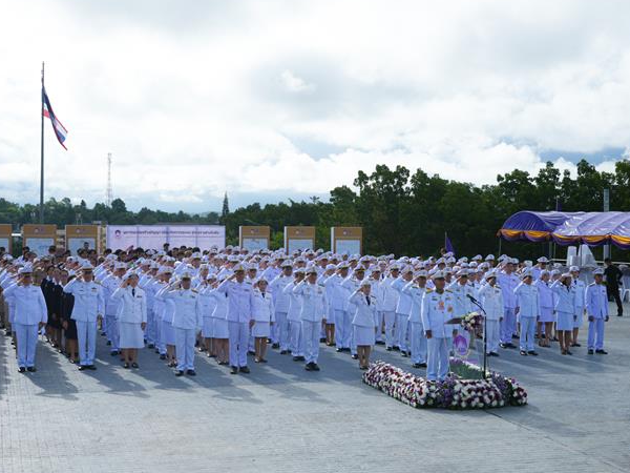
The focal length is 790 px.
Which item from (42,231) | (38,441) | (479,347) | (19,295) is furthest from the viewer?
(42,231)

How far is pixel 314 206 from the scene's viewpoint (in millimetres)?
64129

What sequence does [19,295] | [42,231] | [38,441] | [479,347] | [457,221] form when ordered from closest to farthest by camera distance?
1. [38,441]
2. [19,295]
3. [479,347]
4. [42,231]
5. [457,221]

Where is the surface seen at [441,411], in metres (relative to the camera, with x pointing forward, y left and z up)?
(11.42, -1.83, -2.53)

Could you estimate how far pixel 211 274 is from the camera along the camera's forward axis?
1545cm

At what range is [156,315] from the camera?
16.4 metres

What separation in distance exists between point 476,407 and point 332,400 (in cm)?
213

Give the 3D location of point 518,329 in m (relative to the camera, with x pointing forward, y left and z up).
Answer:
(20.11, -5.16, -2.36)

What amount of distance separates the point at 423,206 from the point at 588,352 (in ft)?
94.7

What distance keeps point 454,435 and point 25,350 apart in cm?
815

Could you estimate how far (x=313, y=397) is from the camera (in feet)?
39.9

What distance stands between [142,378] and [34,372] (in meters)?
2.09

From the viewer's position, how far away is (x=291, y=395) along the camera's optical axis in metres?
12.3

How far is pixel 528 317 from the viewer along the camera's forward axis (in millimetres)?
17451

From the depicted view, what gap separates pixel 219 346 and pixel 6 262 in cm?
792

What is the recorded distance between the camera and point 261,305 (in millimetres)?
15140

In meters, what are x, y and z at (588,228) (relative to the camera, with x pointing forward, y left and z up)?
(32.17, -11.11, 0.32)

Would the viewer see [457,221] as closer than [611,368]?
No

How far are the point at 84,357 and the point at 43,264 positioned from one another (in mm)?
4253

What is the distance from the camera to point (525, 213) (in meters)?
35.5

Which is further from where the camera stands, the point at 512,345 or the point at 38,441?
the point at 512,345

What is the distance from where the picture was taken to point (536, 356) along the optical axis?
17.0 metres

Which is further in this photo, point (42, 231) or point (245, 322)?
point (42, 231)
